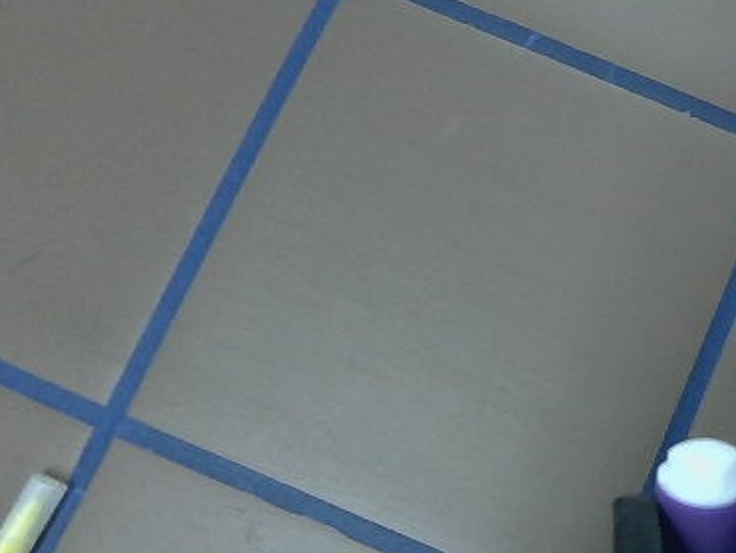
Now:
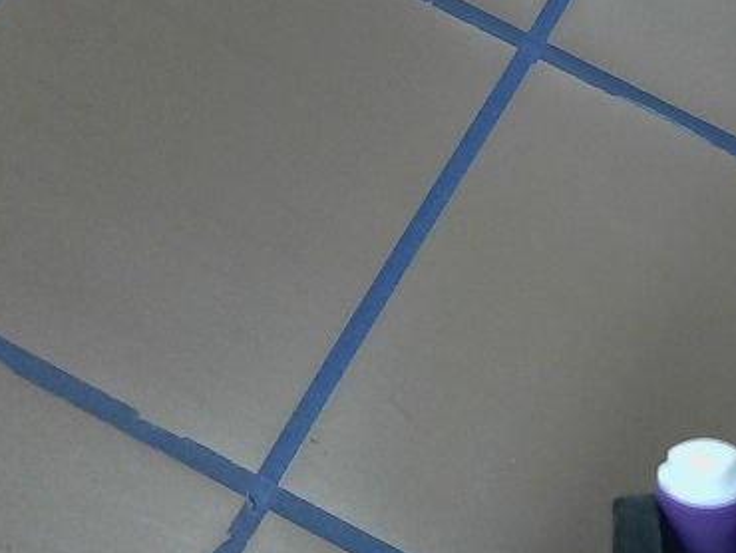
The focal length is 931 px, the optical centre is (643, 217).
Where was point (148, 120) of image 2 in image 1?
[430, 264]
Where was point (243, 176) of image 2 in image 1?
[531, 313]
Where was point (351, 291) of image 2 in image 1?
[651, 420]
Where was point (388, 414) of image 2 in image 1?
hidden
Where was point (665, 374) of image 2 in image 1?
out of view
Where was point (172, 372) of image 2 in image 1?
[495, 515]
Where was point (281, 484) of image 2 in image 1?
out of view
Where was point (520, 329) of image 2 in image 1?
out of view
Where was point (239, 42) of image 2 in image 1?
[505, 174]
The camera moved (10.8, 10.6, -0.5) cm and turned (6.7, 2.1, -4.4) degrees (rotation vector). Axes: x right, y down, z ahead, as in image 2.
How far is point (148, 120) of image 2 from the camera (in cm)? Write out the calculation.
Same point in image 1: (430, 264)
Lens distortion: small
Corrected for the turn = (430, 264) rotated by (-6.7, -2.1, 4.4) degrees = (384, 357)
Shift in y = 357 - 120 = 237 px
Pixels from centre = 357 - 217 = 140 px
Depth = (focal length × move down - pixels from centre × move ahead) / shift = (931 × 10.6 - 140 × (-0.5)) / 237 = (9868.6 - (-70)) / 237 = 9938.6 / 237 = 41.9 cm
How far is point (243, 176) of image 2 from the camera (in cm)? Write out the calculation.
Same point in image 1: (531, 313)
Lens distortion: small
Corrected for the turn = (531, 313) rotated by (-6.7, -2.1, 4.4) degrees = (482, 415)
Shift in x = 482 - 243 = 239 px
Pixels from centre = 482 - 643 = -161 px
Depth = (focal length × move right - pixels from centre × move ahead) / shift = (931 × 10.8 - (-161) × (-0.5)) / 239 = (10054.8 - 80.5) / 239 = 9974.3 / 239 = 41.7 cm
